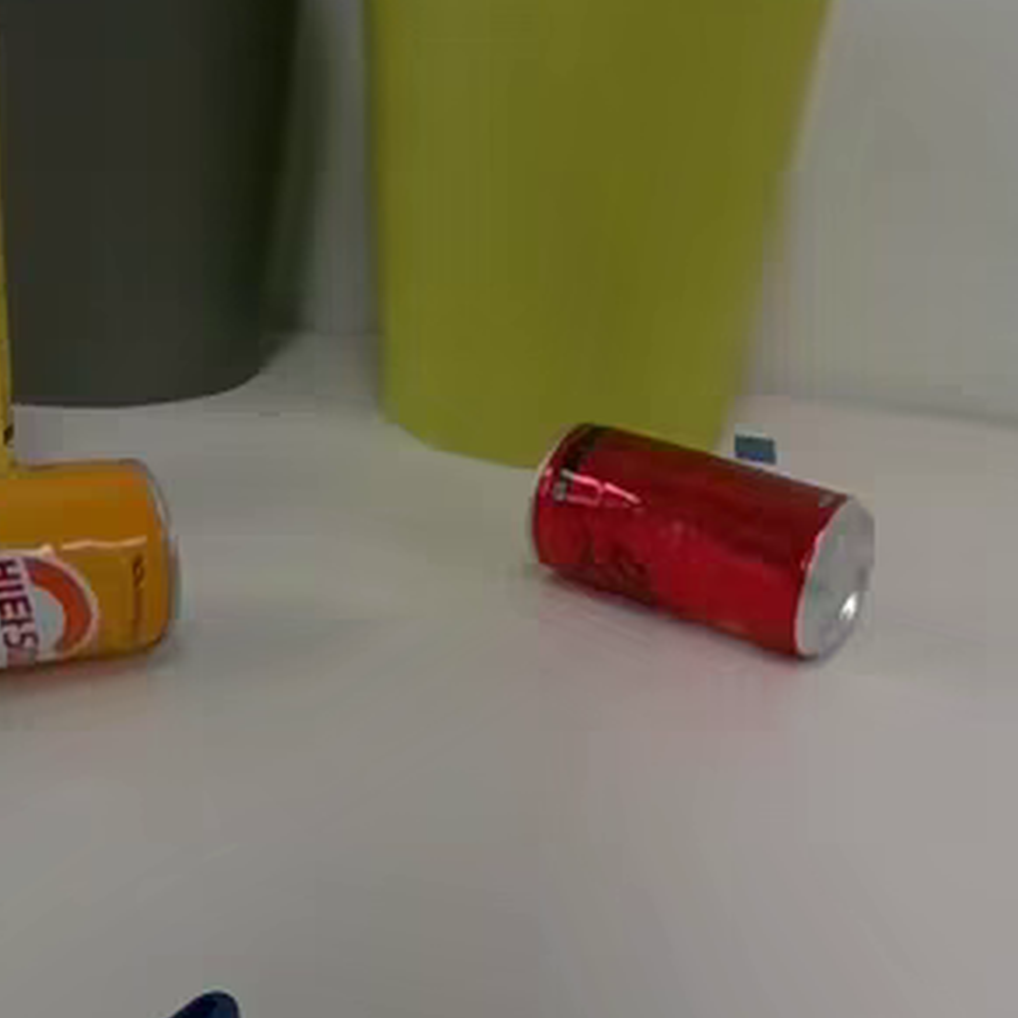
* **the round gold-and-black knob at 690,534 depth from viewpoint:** round gold-and-black knob not found
